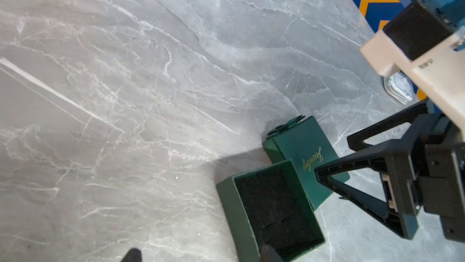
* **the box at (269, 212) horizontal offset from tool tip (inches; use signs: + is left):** -3
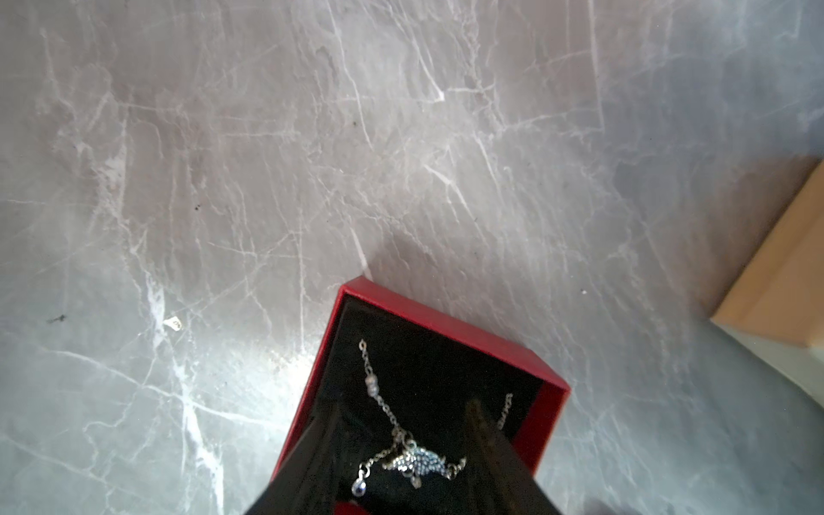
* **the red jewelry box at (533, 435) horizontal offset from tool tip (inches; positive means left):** -2
